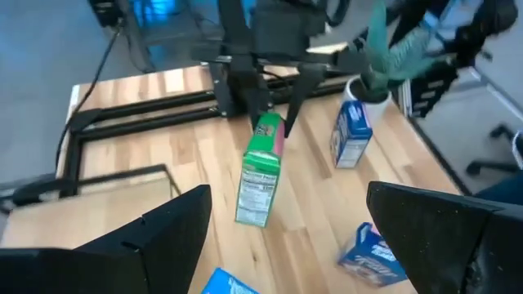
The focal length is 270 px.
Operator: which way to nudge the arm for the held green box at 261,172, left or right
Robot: left
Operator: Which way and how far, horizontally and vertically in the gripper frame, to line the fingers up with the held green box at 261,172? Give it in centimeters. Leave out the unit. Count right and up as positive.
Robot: [-1, -6]
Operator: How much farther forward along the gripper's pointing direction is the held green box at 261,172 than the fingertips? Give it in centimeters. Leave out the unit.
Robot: 14
